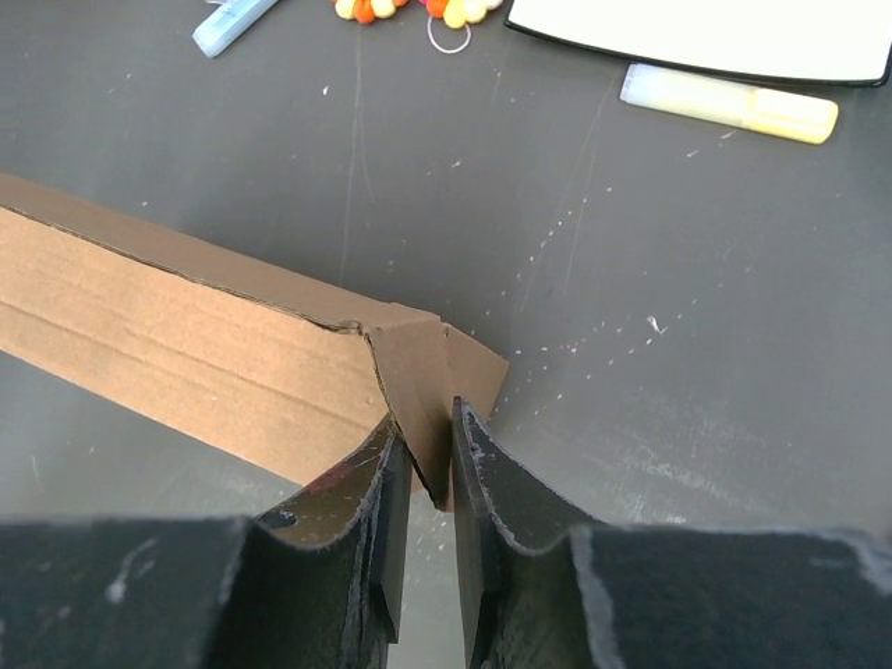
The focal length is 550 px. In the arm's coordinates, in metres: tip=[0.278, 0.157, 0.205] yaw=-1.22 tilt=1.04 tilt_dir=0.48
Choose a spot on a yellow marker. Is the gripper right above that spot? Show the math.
Yellow marker: pixel (739, 105)
Spot straight below the gripper: (432, 413)
Error right in the image ≈ 0.141 m
Error up in the image ≈ 0.181 m
Image right, in the arm's axes = (cos(yaw), sin(yaw)) = (cos(-1.22), sin(-1.22)) = (0.344, -0.939)
Image up, in the arm's axes = (-sin(yaw), cos(yaw)) = (0.939, 0.344)
Move = error right * image right + error up * image up = 0.141 * (0.344, -0.939) + 0.181 * (0.939, 0.344) = (0.218, -0.070) m
Target = tip + move = (0.278, 0.157) + (0.218, -0.070) = (0.496, 0.087) m
Distance to move = sqrt(0.218^2 + (-0.070)^2) = 0.229 m
Lined up (within 0.02 m)? 0.229 >= 0.02, so no
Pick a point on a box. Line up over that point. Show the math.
Box: pixel (276, 365)
Spot straight below the gripper: (432, 413)
Error right in the image ≈ -0.049 m
Error up in the image ≈ 0.015 m
Image right, in the arm's axes = (cos(yaw), sin(yaw)) = (cos(-1.22), sin(-1.22)) = (0.344, -0.939)
Image up, in the arm's axes = (-sin(yaw), cos(yaw)) = (0.939, 0.344)
Move = error right * image right + error up * image up = -0.049 * (0.344, -0.939) + 0.015 * (0.939, 0.344) = (-0.003, 0.051) m
Target = tip + move = (0.278, 0.157) + (-0.003, 0.051) = (0.275, 0.208) m
Distance to move = sqrt((-0.003)^2 + 0.051^2) = 0.051 m
Lined up before the move (within 0.02 m)? 0.051 >= 0.02, so no
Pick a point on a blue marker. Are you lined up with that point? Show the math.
Blue marker: pixel (212, 28)
Spot straight below the gripper: (432, 413)
Error right in the image ≈ -0.204 m
Error up in the image ≈ 0.279 m
Image right, in the arm's axes = (cos(yaw), sin(yaw)) = (cos(-1.22), sin(-1.22)) = (0.344, -0.939)
Image up, in the arm's axes = (-sin(yaw), cos(yaw)) = (0.939, 0.344)
Move = error right * image right + error up * image up = -0.204 * (0.344, -0.939) + 0.279 * (0.939, 0.344) = (0.192, 0.288) m
Target = tip + move = (0.278, 0.157) + (0.192, 0.288) = (0.470, 0.445) m
Distance to move = sqrt(0.192^2 + 0.288^2) = 0.346 m
Lined up (within 0.02 m)? 0.346 >= 0.02, so no
